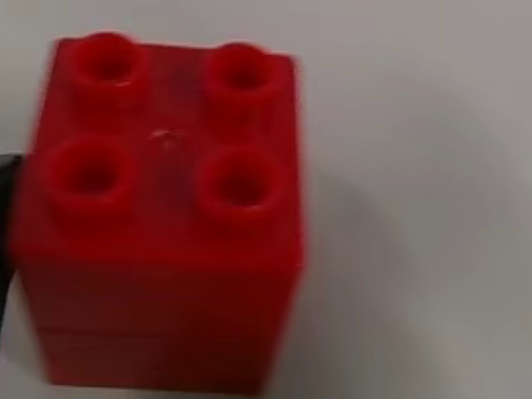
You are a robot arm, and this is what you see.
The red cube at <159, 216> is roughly 0.03 meters across.
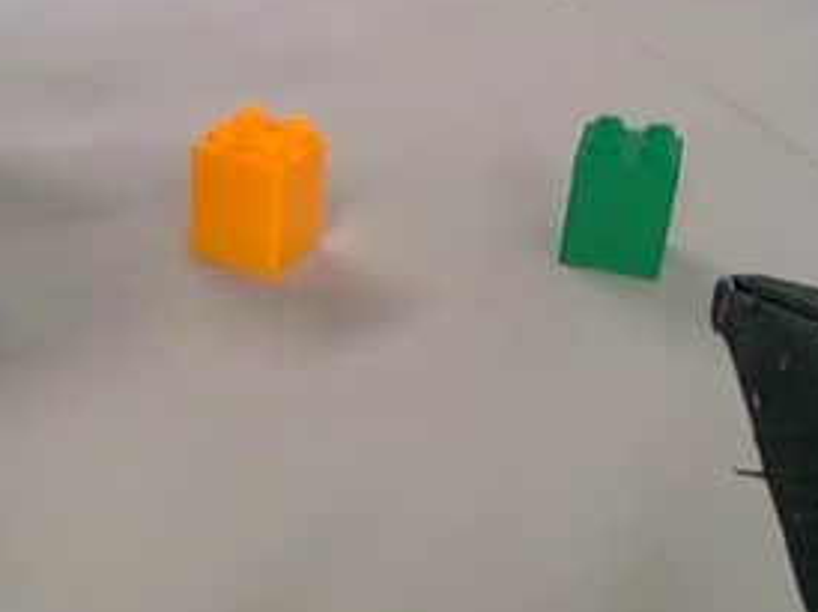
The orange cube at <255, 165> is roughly 0.04 meters across.
